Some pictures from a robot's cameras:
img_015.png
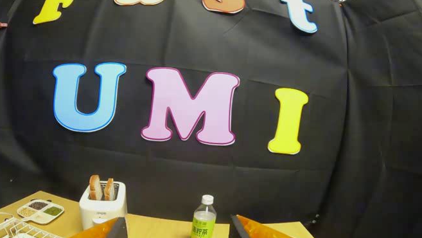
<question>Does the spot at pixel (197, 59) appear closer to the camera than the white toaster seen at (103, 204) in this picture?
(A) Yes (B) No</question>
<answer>(B) No</answer>
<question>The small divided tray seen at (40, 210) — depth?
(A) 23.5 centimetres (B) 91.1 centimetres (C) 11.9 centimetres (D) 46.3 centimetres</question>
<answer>(D) 46.3 centimetres</answer>
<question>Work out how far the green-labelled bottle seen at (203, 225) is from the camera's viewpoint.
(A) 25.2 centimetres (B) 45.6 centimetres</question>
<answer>(B) 45.6 centimetres</answer>
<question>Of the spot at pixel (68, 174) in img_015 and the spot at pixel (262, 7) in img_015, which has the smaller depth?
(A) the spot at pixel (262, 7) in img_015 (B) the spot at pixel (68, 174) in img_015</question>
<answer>(B) the spot at pixel (68, 174) in img_015</answer>
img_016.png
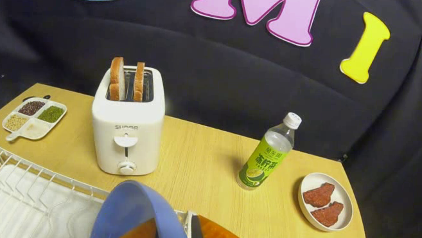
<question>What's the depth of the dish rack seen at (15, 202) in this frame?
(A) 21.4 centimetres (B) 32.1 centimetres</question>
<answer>(A) 21.4 centimetres</answer>
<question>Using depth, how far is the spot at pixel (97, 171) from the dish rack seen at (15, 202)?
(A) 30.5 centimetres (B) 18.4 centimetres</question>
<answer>(B) 18.4 centimetres</answer>
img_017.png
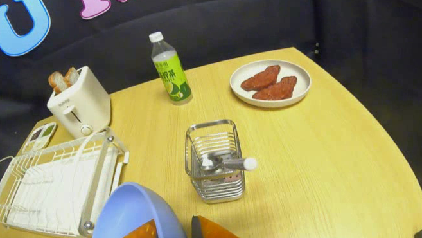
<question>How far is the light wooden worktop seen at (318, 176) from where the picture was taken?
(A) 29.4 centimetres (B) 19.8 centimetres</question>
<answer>(A) 29.4 centimetres</answer>
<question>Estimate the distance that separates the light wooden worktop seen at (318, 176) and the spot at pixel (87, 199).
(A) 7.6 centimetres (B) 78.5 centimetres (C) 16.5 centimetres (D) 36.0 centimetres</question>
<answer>(D) 36.0 centimetres</answer>
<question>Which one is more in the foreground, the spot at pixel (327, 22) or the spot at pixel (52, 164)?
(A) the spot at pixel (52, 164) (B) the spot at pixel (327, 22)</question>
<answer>(A) the spot at pixel (52, 164)</answer>
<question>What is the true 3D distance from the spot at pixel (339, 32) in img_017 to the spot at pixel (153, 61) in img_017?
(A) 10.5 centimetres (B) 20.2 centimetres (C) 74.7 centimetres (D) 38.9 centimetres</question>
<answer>(C) 74.7 centimetres</answer>
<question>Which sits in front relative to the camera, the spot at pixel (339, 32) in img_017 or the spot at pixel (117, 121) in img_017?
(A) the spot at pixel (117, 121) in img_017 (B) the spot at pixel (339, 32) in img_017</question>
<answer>(A) the spot at pixel (117, 121) in img_017</answer>
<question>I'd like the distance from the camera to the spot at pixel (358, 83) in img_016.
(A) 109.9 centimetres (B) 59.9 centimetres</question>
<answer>(B) 59.9 centimetres</answer>
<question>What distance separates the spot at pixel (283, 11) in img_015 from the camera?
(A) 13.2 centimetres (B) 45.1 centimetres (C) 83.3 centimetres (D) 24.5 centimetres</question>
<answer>(C) 83.3 centimetres</answer>
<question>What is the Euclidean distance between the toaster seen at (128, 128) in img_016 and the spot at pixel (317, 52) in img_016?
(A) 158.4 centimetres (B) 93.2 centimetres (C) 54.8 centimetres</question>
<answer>(C) 54.8 centimetres</answer>
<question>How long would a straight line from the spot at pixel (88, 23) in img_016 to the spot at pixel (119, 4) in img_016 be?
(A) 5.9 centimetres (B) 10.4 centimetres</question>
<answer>(B) 10.4 centimetres</answer>
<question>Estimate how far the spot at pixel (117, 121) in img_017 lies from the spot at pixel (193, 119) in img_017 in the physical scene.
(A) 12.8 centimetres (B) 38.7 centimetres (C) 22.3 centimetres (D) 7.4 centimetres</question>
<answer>(C) 22.3 centimetres</answer>
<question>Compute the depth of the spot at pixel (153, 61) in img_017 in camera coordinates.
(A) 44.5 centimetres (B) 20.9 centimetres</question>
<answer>(A) 44.5 centimetres</answer>
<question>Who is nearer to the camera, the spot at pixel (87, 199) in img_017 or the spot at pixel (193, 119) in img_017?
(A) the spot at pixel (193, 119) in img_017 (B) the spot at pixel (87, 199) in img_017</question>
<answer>(B) the spot at pixel (87, 199) in img_017</answer>
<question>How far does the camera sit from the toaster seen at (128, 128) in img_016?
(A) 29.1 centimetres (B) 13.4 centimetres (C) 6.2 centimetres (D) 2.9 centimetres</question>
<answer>(A) 29.1 centimetres</answer>
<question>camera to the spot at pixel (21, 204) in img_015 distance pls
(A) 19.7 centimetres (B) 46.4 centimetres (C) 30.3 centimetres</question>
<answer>(B) 46.4 centimetres</answer>
